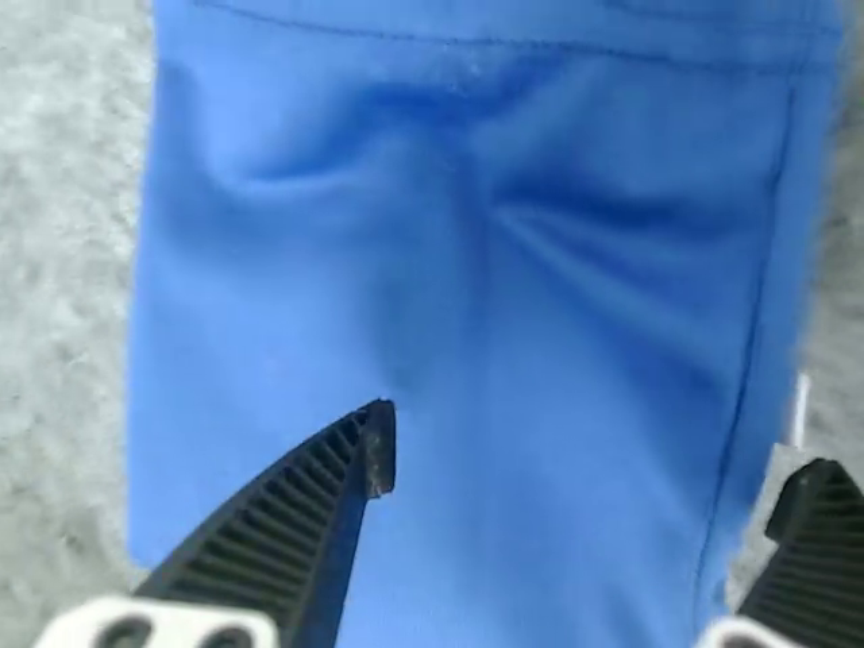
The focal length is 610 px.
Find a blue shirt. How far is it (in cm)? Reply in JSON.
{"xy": [512, 270], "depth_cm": 14.3}
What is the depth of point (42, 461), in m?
0.205
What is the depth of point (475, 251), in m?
0.145
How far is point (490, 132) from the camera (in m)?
0.146
